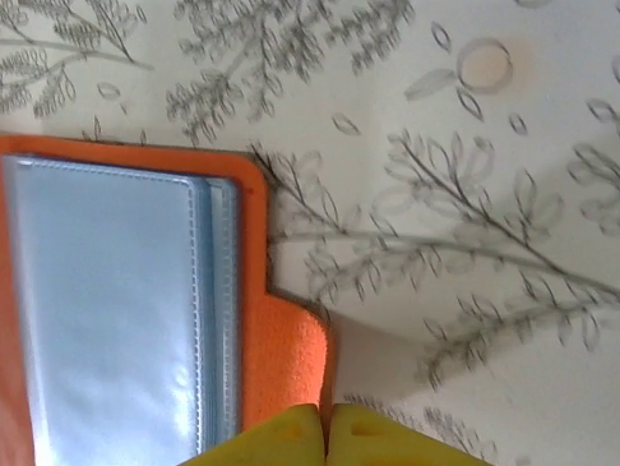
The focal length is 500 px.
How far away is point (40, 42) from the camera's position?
127 millimetres

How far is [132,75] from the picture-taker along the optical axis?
118 millimetres

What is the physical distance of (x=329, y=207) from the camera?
10.5 centimetres

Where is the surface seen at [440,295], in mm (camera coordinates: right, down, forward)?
(26, 13, 100)

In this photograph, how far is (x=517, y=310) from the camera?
0.310ft

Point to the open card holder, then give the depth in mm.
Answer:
(111, 319), 124 mm

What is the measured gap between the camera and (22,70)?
13.1 cm

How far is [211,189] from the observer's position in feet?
0.358

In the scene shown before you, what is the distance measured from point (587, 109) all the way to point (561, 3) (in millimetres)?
18

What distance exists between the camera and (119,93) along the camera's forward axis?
0.395ft

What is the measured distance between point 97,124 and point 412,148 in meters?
0.079

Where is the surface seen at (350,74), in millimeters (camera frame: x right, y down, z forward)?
(8, -31, 98)

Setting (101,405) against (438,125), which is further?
(101,405)

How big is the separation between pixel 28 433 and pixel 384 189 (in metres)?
0.129

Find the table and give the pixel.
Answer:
(570, 166)

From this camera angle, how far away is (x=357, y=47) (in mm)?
96

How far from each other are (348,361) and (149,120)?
73 mm

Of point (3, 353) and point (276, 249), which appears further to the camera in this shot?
point (3, 353)

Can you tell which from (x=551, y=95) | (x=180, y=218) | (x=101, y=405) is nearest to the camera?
(x=551, y=95)
